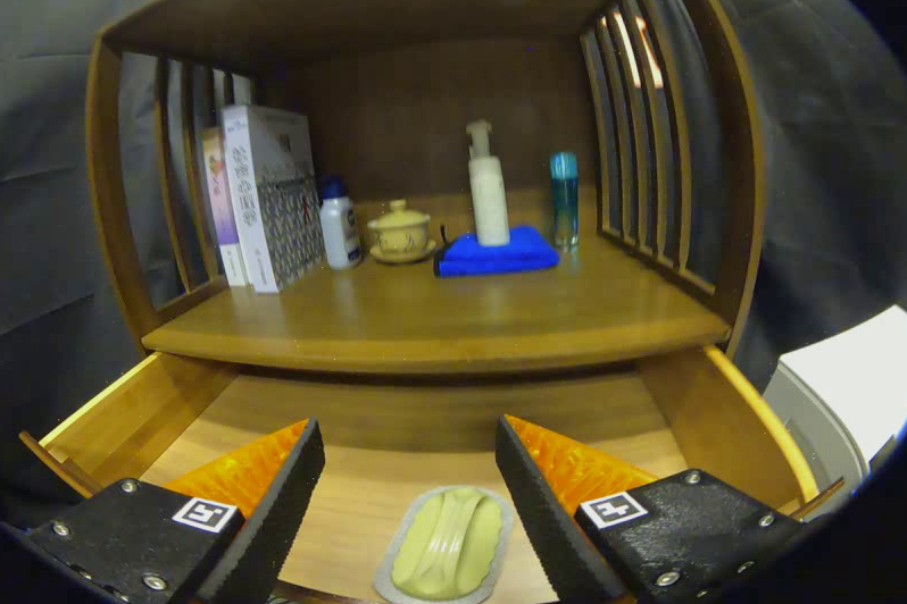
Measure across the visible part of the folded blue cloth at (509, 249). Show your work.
True size ≈ 13.3 cm
Opposite edges: (436, 258), (550, 245)
Size in pixels = sqrt((550 - 436)^2 + (258 - 245)^2) = 115 px
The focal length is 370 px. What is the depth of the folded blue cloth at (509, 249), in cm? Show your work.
Depth = focal length * true size / size in pixels = 370 * 13.3 / 115 = 42.8 cm
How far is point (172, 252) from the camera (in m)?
0.808
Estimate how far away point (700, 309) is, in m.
0.230
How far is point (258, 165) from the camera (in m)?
0.379
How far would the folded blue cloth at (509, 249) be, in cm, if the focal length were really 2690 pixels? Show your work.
Depth = focal length * true size / size in pixels = 2690 * 13.3 / 115 = 311.1 cm
